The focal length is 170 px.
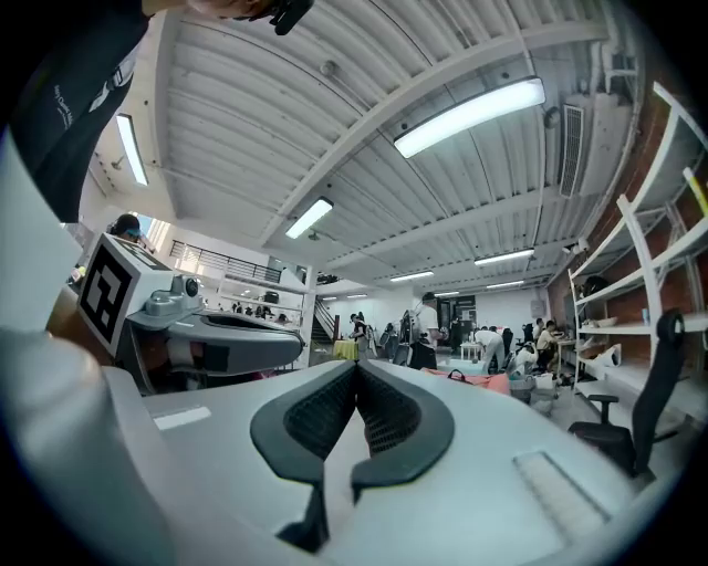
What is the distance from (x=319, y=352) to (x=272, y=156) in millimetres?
4279

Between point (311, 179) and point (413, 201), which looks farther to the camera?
point (413, 201)

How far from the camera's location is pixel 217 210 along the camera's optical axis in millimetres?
2466

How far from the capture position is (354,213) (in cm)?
265.7

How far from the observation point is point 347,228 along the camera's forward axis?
10.157ft

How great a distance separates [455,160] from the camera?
1.473 m

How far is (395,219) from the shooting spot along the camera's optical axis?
268.9 centimetres

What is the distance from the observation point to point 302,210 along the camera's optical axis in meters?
2.615

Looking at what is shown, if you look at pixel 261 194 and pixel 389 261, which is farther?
pixel 389 261

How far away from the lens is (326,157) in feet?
4.817

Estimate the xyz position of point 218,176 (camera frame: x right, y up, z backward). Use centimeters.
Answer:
(-198.2, 147.3, -174.5)

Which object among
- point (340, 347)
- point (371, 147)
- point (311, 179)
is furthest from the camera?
point (340, 347)

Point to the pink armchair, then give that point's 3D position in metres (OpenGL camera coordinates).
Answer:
[483,381], at (0.860, -0.699, -0.864)

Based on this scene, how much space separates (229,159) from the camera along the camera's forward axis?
1.525m

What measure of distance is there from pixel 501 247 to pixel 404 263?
8.152 feet

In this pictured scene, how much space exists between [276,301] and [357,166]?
292.6 cm

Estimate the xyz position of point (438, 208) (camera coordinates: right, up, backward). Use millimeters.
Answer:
(1242, 1085, -2294)

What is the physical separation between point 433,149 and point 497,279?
505.1cm
